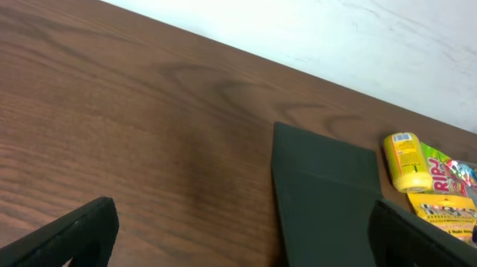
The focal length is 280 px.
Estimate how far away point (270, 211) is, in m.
0.375
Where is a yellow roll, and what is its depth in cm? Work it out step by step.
Pixel: (409, 169)
Edges: (399, 133), (415, 192)
Size in pixels = sqrt((415 - 399)^2 + (192 - 133)^2) = 61 px
Real size ≈ 10.0 cm
Depth = focal length * real size / size in pixels = 280 * 10.0 / 61 = 45.9 cm
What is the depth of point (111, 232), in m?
0.092
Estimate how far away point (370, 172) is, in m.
0.469
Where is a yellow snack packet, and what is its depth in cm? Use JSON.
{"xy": [450, 211], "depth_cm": 44.5}
